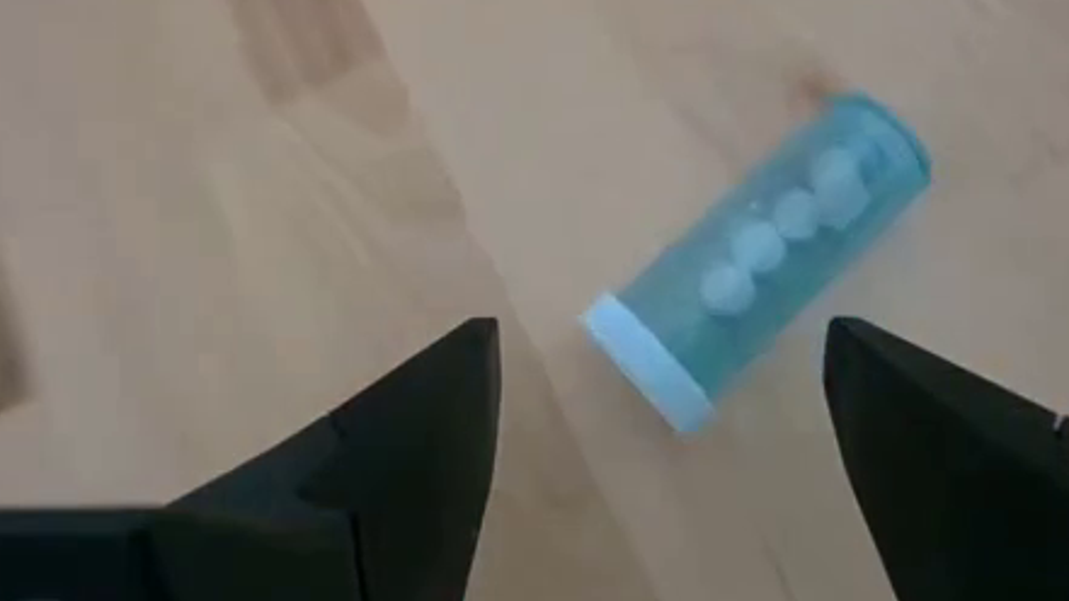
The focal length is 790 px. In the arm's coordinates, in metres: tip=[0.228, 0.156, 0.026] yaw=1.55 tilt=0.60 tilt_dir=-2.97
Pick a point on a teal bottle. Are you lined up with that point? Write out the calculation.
Teal bottle: pixel (759, 258)
Going straight down, the gripper lands at: (664, 349)
Error right in the image ≈ 0.016 m
Error up in the image ≈ 0.015 m
Image right, in the arm's axes = (cos(yaw), sin(yaw)) = (cos(1.55), sin(1.55)) = (0.021, 1.000)
Image up, in the arm's axes = (-sin(yaw), cos(yaw)) = (-1.000, 0.021)
Move = error right × image right + error up × image up = 0.016 × (0.021, 1.000) + 0.015 × (-1.000, 0.021) = (-0.015, 0.016) m
Target = tip + move = (0.228, 0.156) + (-0.015, 0.016) = (0.213, 0.172) m
Distance to move = √((-0.015)² + 0.016²) = 0.022 m
Lined up (within 0.02 m)? 0.022 ≥ 0.02, so no
